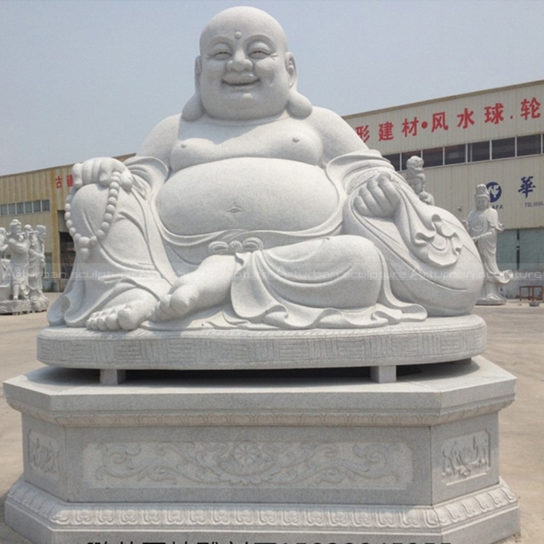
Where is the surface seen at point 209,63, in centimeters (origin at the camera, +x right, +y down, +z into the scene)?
(-33, -111, 324)

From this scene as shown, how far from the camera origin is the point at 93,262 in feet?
9.20

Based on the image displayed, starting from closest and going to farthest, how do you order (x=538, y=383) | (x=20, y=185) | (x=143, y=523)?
1. (x=143, y=523)
2. (x=538, y=383)
3. (x=20, y=185)

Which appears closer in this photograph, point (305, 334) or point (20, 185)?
point (305, 334)

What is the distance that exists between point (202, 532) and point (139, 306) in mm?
941

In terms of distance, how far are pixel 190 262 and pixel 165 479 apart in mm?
1019

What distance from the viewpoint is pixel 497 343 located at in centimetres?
738

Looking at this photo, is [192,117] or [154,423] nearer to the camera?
[154,423]

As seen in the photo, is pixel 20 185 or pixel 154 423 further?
pixel 20 185

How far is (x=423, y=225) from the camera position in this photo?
2777 mm

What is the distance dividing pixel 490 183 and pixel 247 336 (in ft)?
47.8

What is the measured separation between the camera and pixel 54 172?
73.6 ft

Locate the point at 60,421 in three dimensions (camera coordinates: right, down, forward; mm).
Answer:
(-855, 605, 2449)

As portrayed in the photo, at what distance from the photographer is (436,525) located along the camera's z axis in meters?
2.35

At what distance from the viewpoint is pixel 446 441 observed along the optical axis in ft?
8.07

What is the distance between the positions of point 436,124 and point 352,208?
46.3ft

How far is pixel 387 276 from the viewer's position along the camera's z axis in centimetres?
270

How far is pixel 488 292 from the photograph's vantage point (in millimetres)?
12508

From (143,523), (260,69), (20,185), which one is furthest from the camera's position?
(20,185)

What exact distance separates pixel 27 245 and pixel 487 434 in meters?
13.3

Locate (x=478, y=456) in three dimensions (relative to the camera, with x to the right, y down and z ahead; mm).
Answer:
(876, 784, 2576)

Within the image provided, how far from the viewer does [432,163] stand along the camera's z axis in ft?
53.6

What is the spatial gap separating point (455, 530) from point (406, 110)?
50.2 ft
